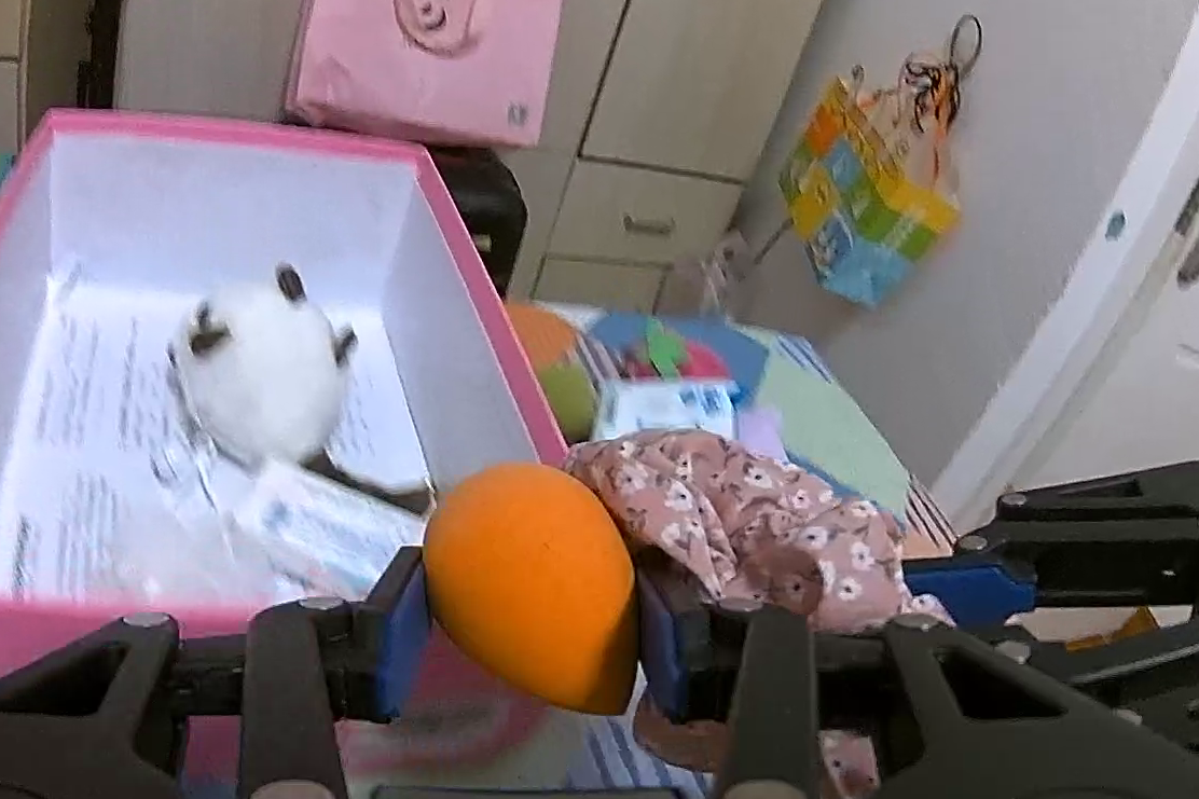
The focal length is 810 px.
- I need to know which is nearer the camera, the pink paper bag @ (427, 39) or the box @ (38, 413).
- the box
- Planning a pinch grasp: is the orange plush @ (528, 574) narrower than the 0.02 m finger gap?
- no
- the depth at the orange plush @ (528, 574)?
- 0.133 m
